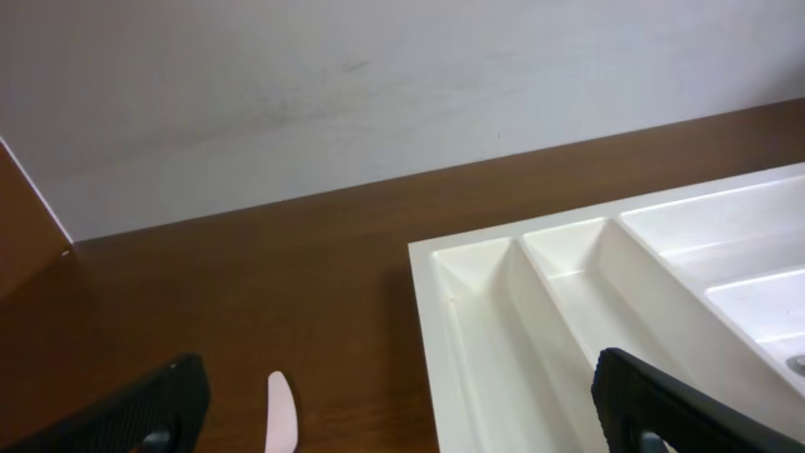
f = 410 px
Prompt: L/R offset to the tray located at [658, 274] from the tips? Report lengths in cm.
Response: right 18

Prompt: how far ahead along the gripper direction is the tray located at [658, 274]
Report lengths in cm. Digits only.
Response: 17

